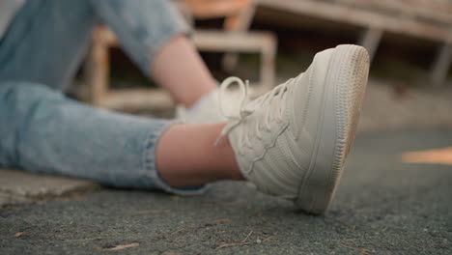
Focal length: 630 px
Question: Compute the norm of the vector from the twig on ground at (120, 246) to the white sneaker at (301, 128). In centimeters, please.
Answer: 29.8

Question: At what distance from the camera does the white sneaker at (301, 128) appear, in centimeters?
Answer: 89.2

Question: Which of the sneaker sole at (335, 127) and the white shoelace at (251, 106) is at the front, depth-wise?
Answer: sneaker sole

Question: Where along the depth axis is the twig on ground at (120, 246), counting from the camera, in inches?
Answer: 32.3

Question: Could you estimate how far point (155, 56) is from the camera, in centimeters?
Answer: 120.8

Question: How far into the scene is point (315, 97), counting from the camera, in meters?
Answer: 0.872

